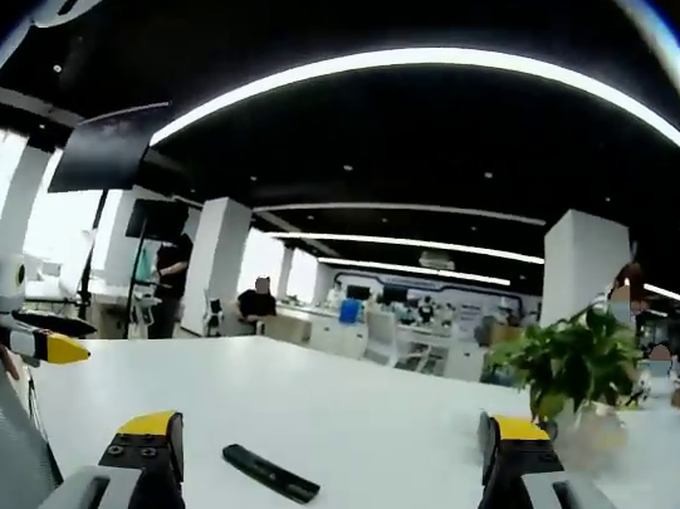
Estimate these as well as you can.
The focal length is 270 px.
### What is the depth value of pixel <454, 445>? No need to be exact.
Around 39 cm

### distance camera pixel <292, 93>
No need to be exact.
Around 194 cm

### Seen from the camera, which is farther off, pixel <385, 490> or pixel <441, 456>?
Pixel <441, 456>

